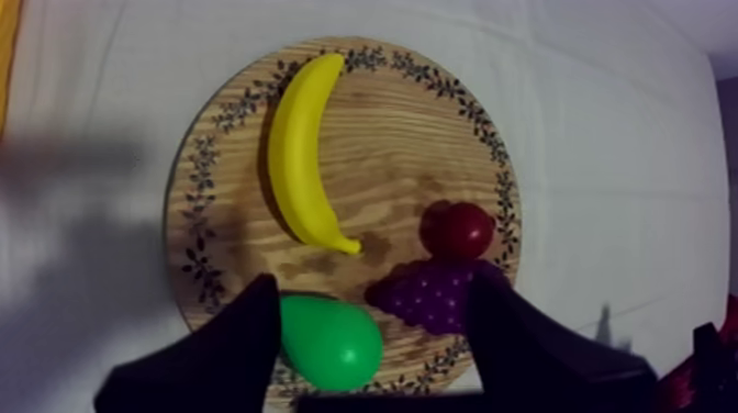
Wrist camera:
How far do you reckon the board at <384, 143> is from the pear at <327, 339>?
~17.4 centimeters
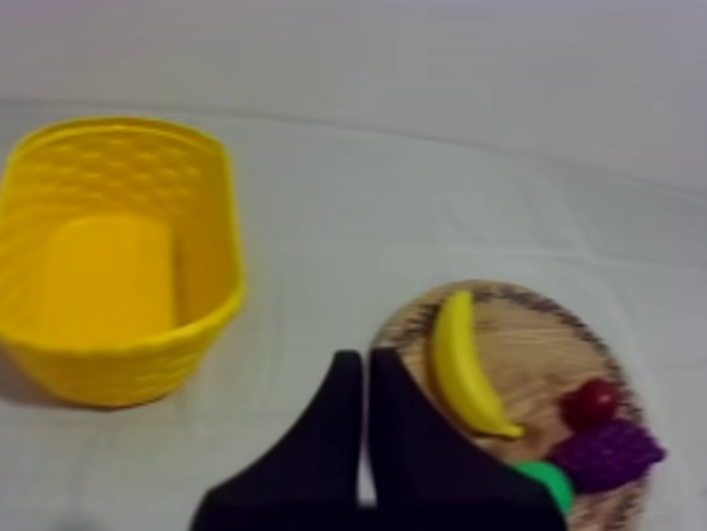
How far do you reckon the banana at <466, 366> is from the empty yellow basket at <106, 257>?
~34.3 centimeters
